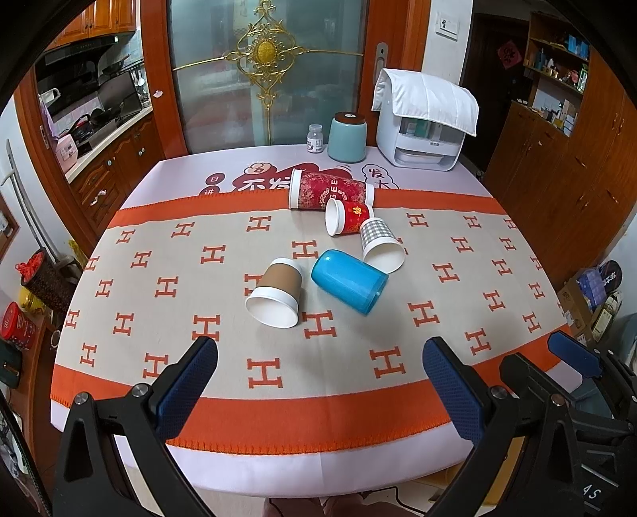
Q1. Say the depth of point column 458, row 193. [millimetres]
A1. Somewhere near 630 mm.

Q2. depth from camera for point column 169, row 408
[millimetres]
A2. I'd estimate 66 mm.

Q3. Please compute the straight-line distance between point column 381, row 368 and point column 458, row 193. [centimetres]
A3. The distance is about 58.8 cm.

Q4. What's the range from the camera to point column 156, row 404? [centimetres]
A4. Around 6.2 cm.

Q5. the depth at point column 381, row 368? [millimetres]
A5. The depth is 327 mm.

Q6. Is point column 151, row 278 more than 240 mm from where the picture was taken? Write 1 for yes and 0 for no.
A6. 1

